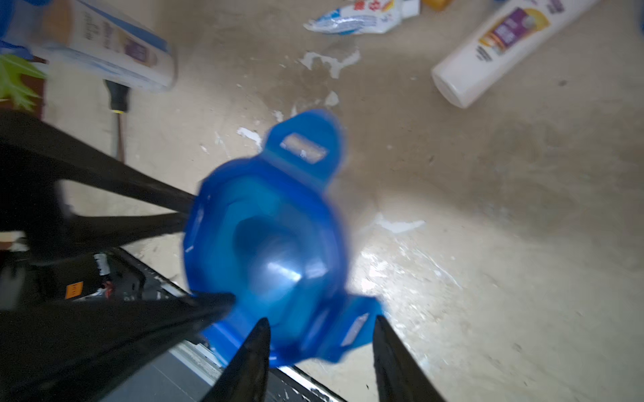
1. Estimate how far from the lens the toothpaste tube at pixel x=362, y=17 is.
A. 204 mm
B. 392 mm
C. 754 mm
A.
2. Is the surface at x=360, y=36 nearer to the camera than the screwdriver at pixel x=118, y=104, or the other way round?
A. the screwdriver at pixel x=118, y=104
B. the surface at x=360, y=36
B.
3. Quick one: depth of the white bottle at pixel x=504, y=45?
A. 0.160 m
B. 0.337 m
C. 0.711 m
A.
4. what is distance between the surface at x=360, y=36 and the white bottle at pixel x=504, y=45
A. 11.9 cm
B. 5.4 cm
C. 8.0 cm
A.
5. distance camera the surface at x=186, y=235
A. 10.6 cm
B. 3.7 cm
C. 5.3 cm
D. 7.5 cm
A.
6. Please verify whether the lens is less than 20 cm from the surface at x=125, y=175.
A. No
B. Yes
B.
